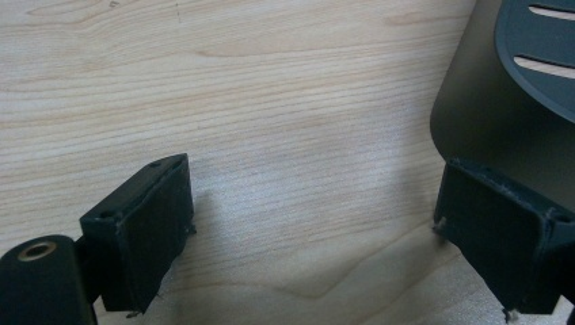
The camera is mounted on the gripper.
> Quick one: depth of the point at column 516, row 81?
9.6 centimetres
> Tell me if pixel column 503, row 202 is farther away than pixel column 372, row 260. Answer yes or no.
no
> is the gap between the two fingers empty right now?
Yes, there's only bare surface between the fingers.
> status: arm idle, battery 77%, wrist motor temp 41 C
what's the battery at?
The battery is at 77%.
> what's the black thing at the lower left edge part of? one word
Gripper
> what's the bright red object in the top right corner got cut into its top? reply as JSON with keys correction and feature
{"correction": "the object in the top right is dark grey, not bright red", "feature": "slots"}
